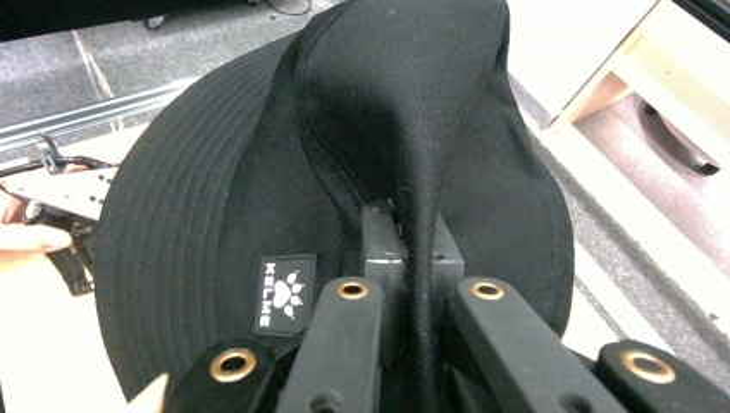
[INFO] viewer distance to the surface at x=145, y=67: 1.36 meters.
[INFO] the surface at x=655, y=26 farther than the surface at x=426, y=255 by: 1.02 meters.
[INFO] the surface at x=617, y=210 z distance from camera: 1.38 meters.
